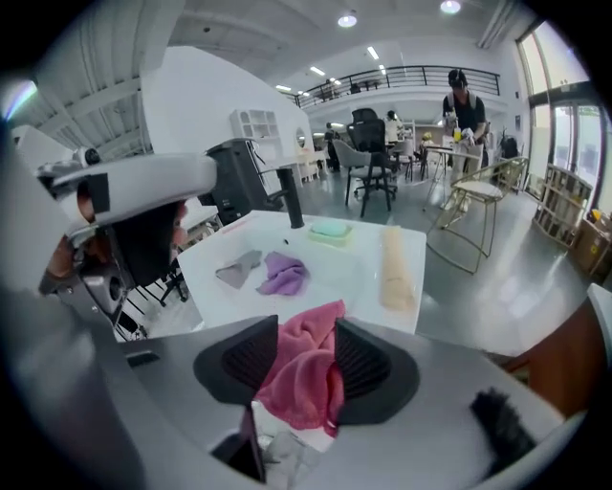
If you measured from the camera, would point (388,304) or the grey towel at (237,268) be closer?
point (388,304)
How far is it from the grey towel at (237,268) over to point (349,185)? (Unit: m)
about 1.602m
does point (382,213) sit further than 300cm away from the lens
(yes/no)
no
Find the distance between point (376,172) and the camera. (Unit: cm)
about 122.2cm
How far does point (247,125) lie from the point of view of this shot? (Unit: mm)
about 2034mm
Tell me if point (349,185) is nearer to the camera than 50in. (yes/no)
no
